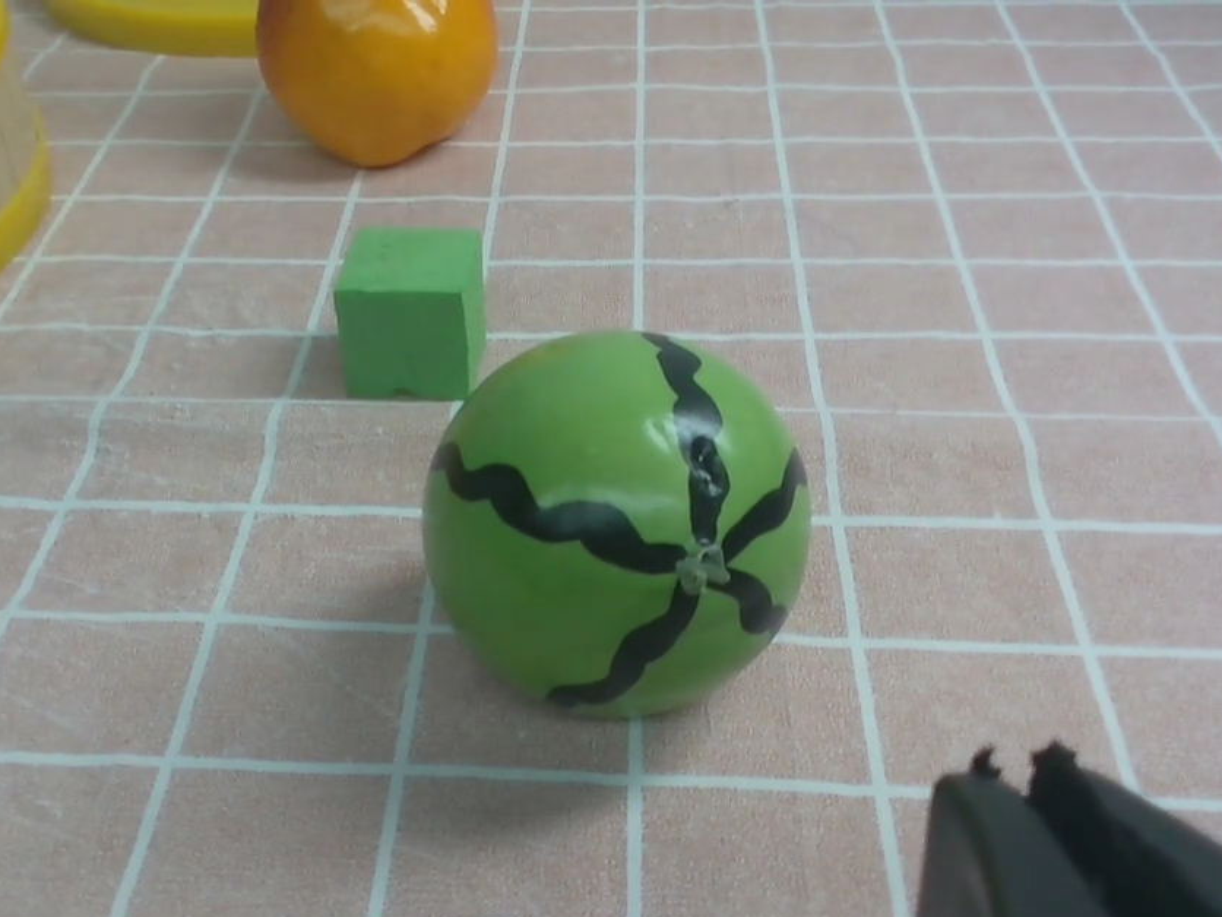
Width across the toy watermelon, please.
Answer: 0.073m
What depth would a depth sensor at the camera report for the toy watermelon?
Answer: 0.231m
